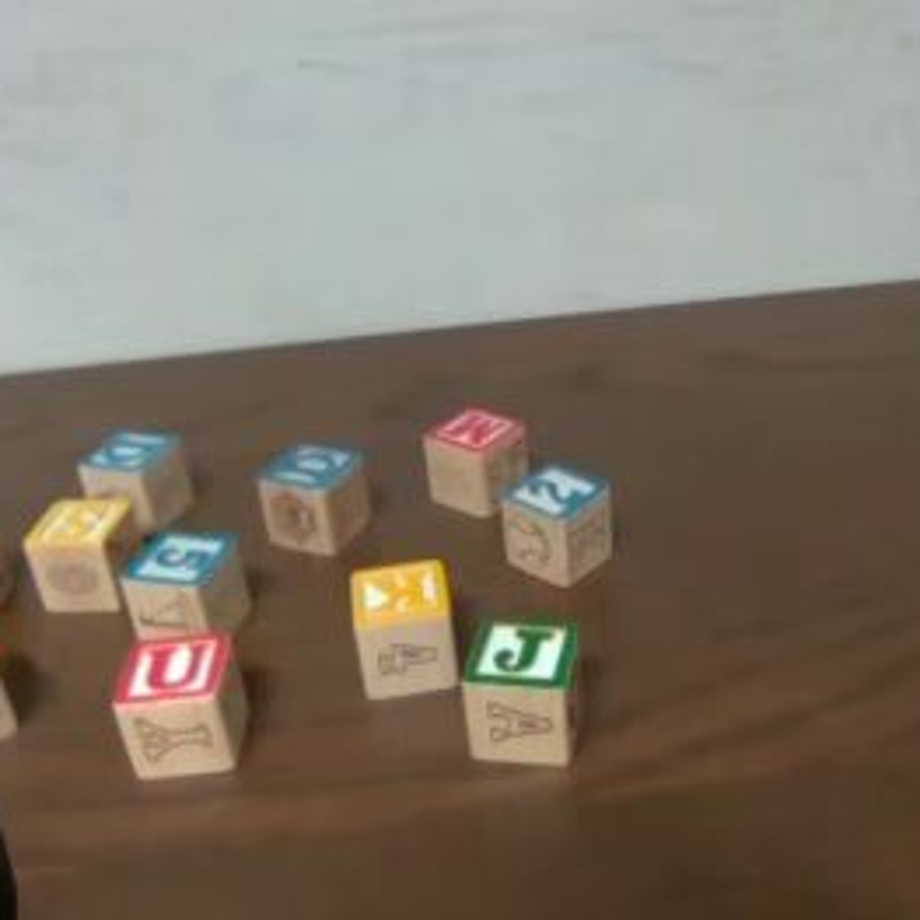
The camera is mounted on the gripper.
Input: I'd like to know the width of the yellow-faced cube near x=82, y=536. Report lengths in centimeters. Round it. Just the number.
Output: 3
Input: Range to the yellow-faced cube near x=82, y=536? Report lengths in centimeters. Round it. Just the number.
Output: 40
